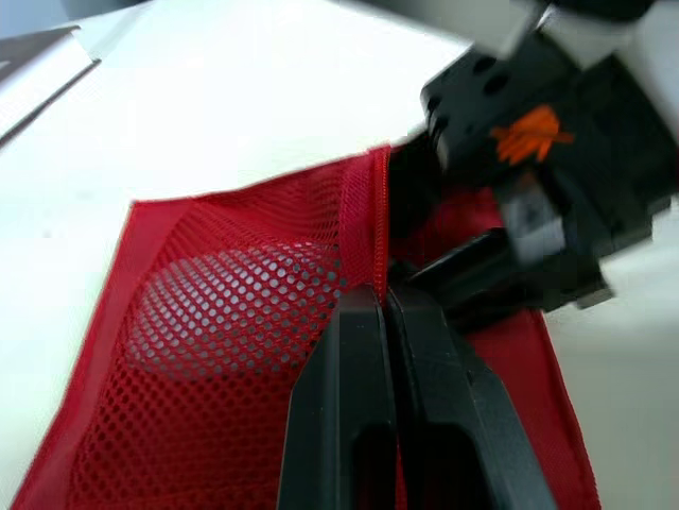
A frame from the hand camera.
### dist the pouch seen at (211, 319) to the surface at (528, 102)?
Around 12cm, point to point.

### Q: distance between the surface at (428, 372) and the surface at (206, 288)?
Somewhere around 11cm.

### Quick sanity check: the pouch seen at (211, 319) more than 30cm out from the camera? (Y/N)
N

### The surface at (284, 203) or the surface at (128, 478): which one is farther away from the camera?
The surface at (284, 203), by depth.

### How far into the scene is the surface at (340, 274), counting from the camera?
The surface at (340, 274) sits about 13cm away.

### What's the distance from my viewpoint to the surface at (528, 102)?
Around 9cm.

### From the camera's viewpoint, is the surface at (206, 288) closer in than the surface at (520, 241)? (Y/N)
N

